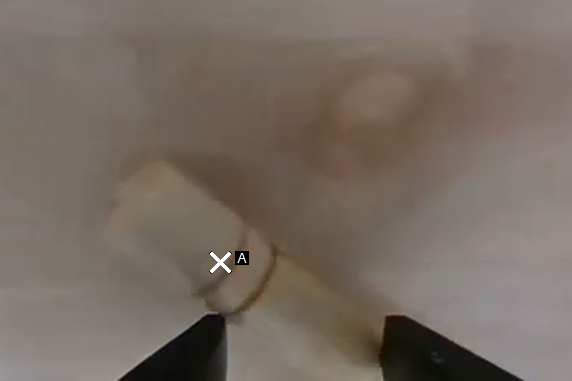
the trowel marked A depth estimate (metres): 0.109
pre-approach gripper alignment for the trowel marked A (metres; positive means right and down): [-0.016, -0.014]
